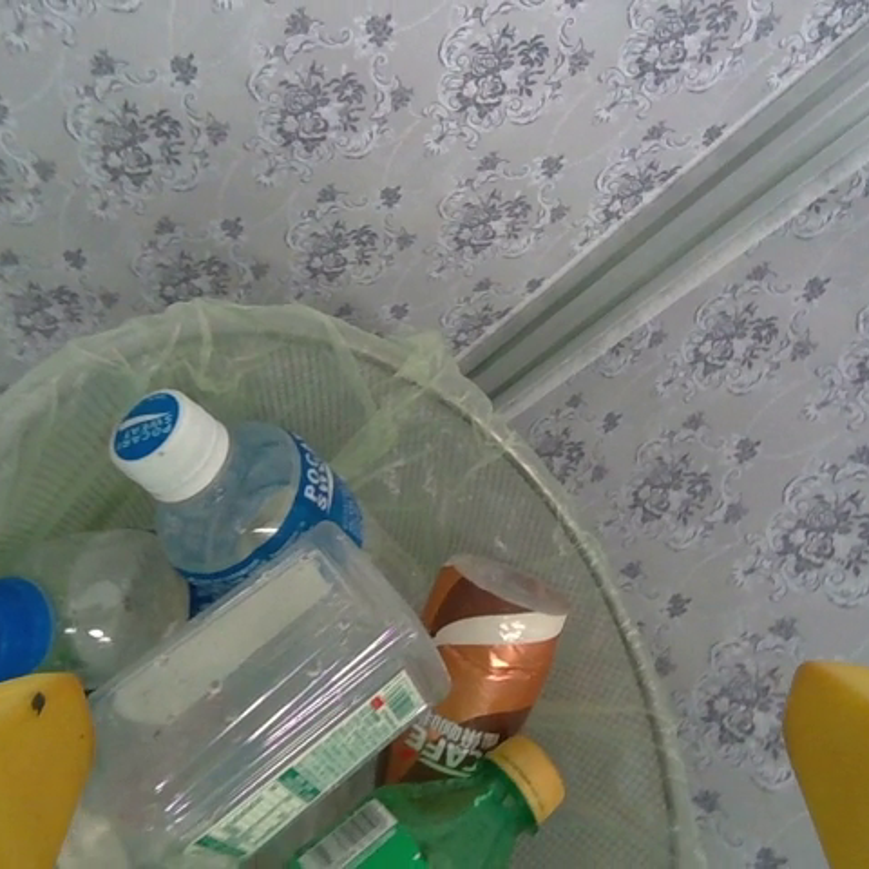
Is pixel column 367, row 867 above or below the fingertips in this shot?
Below
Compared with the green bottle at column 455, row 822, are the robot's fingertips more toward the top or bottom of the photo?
Top
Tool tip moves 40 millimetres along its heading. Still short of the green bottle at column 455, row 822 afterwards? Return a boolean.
True
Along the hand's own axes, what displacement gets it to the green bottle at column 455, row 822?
Right by 0.01 metres / down by 0.15 metres / forward by 0.09 metres
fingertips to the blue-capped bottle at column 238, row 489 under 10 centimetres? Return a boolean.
False
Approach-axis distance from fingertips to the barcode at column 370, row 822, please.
Roughly 0.09 metres
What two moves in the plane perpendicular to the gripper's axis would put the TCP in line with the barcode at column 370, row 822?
Left by 0.02 metres / down by 0.14 metres
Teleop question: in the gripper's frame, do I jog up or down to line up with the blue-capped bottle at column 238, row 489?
Down
